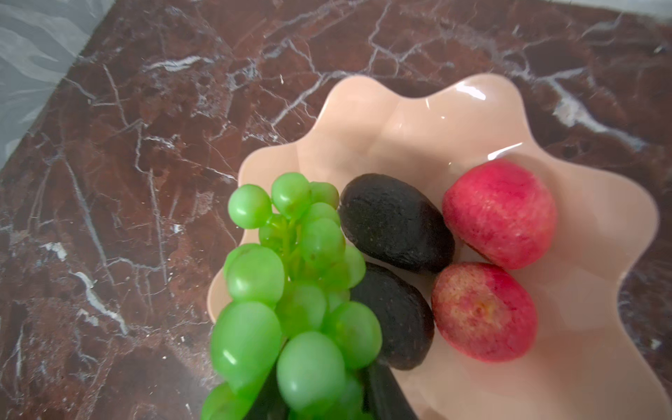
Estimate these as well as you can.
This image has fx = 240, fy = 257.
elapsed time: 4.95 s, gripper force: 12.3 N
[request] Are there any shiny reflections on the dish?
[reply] Yes, bright glints near its rim
[request] Using depth, how far is point (x=204, y=112) from point (x=569, y=102)? Give it in centimetres. Number only.
[reply] 38.0
[request] How far is point (x=492, y=127) from where the picture was taken? Give it in centimetres. Number only.
[reply] 16.3
[request] How far away from the viewer does point (x=532, y=187) sit? Give it in centimetres. Number only.
[reply] 12.6
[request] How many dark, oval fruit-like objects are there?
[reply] Two
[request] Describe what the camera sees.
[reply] A pale peach dish with a wavy edge sits on a reddish-brown marbled surface, holding two dark oval objects and two pinkish-red round ones that look like fruit. A bunch of green grapes is in front of the dish, near the dark gripper fingers at the bottom of the view.
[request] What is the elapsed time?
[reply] 4.95 s
